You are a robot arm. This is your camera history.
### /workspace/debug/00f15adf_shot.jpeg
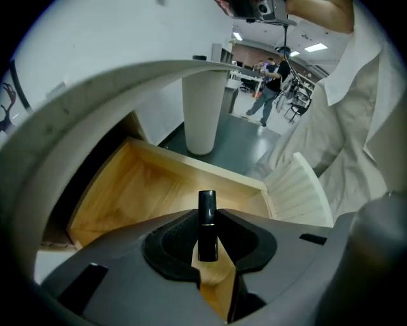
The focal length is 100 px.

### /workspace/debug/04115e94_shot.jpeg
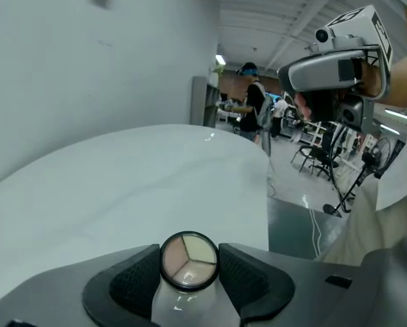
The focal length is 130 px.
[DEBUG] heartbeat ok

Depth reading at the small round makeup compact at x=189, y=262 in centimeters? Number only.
8.2
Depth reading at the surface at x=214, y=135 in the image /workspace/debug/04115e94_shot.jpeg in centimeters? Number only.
44.8
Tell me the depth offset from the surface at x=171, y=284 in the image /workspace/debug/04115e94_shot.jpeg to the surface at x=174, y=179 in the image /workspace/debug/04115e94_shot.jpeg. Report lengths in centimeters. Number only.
13.5
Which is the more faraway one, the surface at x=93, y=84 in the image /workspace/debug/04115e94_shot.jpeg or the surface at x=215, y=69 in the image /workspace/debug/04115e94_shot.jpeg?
surface at x=215, y=69 in the image /workspace/debug/04115e94_shot.jpeg
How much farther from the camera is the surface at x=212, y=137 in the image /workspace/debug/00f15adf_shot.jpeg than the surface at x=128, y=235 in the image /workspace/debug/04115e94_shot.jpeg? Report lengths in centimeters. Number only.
69.6
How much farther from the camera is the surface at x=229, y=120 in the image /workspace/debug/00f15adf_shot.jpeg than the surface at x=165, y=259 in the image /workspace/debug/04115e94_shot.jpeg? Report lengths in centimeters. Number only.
134.5
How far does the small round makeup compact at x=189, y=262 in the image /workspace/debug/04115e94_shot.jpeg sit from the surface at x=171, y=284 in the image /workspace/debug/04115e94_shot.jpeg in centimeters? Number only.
2.2
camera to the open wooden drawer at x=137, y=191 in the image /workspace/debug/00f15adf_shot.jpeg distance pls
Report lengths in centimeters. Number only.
20.1
